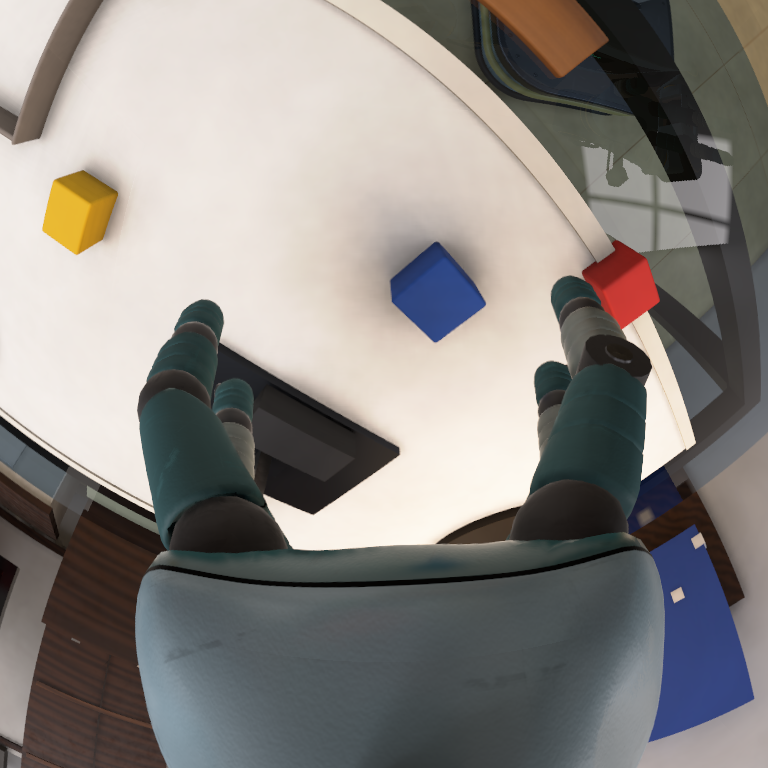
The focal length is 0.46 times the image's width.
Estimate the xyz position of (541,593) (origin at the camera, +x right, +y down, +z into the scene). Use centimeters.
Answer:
(1.6, 2.2, 3.0)

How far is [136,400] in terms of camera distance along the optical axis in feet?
0.81

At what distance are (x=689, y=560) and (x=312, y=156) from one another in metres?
1.03

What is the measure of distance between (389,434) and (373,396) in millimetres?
41

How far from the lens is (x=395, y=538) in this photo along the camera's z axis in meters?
0.39

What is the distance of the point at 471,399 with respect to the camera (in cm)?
25.2

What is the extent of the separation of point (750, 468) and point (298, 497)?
4.250ft

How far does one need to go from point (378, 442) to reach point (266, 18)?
0.928 feet

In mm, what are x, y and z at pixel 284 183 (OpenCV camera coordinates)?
(-51, -102, 156)

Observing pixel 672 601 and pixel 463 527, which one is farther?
pixel 672 601

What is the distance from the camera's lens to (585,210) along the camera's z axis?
0.16 m

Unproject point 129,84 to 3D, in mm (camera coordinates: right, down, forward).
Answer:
(-137, -161, 105)

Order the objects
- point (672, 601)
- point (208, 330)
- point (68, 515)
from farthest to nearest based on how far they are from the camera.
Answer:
1. point (68, 515)
2. point (672, 601)
3. point (208, 330)

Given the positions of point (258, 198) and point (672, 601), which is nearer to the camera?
point (258, 198)

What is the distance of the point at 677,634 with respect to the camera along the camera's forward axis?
0.47 metres

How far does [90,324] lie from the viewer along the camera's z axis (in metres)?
0.20

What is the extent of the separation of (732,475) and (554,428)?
1.29m

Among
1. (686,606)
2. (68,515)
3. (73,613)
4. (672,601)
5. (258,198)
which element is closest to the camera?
(258,198)

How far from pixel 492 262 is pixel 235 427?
158 mm

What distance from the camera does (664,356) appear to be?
225 millimetres

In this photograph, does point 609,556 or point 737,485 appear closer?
point 609,556

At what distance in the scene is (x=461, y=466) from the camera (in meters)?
0.30

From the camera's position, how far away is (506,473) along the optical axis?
314mm
